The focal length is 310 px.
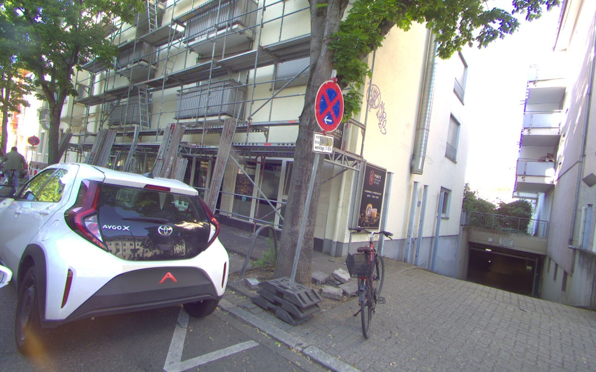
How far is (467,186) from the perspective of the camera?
1800cm

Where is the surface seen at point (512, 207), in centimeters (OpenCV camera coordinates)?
(1672, 101, 2409)

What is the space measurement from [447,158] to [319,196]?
10729mm

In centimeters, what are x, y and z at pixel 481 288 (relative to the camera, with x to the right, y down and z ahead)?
(1210, 600, 2032)

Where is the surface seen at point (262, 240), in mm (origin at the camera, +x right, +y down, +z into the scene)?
(-1013, 1233, 8506)

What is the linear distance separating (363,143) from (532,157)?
18.7 m

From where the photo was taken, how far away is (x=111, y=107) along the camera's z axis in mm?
15495

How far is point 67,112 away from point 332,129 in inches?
911

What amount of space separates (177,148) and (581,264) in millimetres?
12833

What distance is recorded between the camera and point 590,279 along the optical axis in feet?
27.8

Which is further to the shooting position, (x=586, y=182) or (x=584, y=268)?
(x=586, y=182)

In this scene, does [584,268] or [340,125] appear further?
[584,268]

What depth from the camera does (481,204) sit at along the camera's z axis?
66.6 feet

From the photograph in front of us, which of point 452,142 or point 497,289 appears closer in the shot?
point 452,142

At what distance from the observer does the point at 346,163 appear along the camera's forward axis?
7224mm

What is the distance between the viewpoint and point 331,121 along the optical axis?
12.6 ft

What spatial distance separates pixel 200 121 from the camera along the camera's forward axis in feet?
34.1

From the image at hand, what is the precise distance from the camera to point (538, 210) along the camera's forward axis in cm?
2570

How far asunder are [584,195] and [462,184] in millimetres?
5739

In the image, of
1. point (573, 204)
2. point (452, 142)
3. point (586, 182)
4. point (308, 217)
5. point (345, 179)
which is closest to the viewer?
point (308, 217)

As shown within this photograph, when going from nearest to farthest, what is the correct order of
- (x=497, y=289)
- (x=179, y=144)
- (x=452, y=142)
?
(x=179, y=144) → (x=452, y=142) → (x=497, y=289)

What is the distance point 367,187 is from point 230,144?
348 centimetres

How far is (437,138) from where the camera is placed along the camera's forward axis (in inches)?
476
